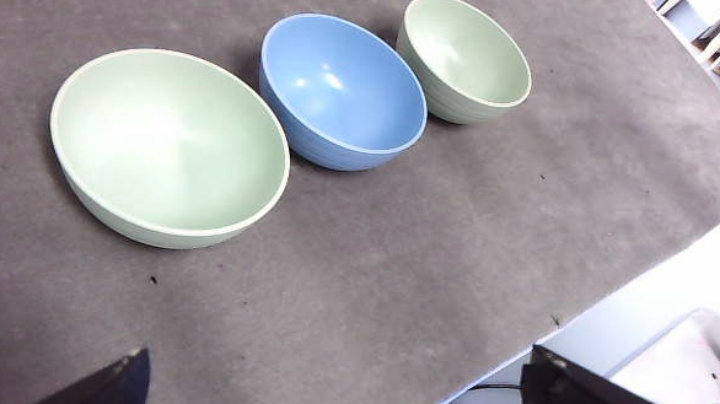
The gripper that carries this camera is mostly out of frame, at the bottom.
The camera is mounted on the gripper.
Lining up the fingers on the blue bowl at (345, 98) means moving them 0.4 cm right and 2.7 cm up.
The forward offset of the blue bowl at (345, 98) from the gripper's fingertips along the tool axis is 39.7 cm.
